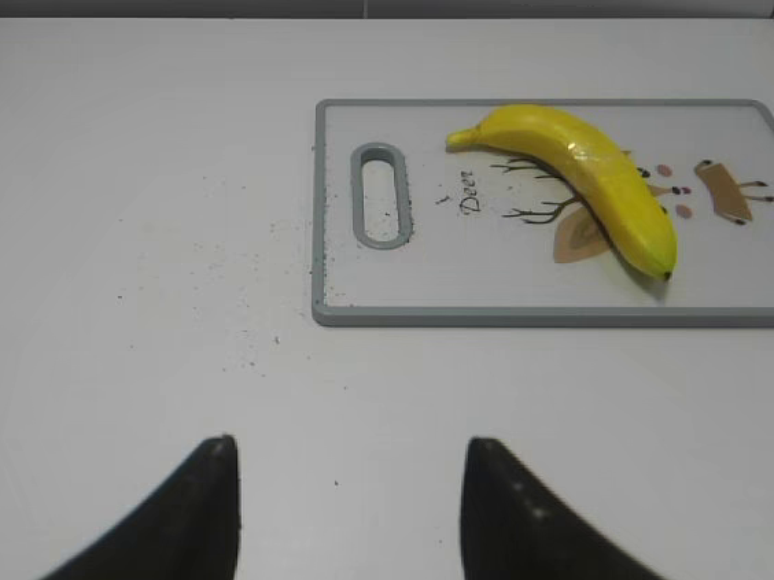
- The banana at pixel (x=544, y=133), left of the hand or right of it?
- right
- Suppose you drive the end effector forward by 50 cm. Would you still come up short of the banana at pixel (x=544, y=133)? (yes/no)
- no
